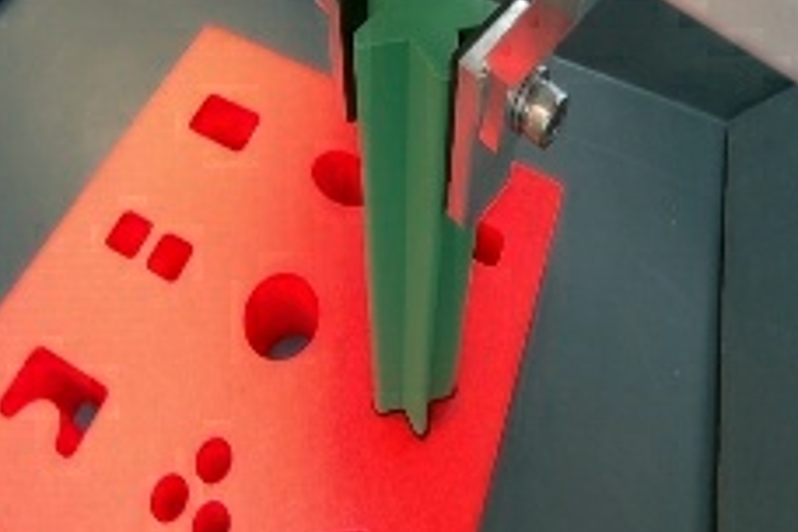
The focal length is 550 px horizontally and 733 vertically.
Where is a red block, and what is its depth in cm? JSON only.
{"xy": [169, 418], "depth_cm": 23.6}
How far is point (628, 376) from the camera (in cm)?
30.6
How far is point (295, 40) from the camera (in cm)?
40.9
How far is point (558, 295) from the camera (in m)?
0.326
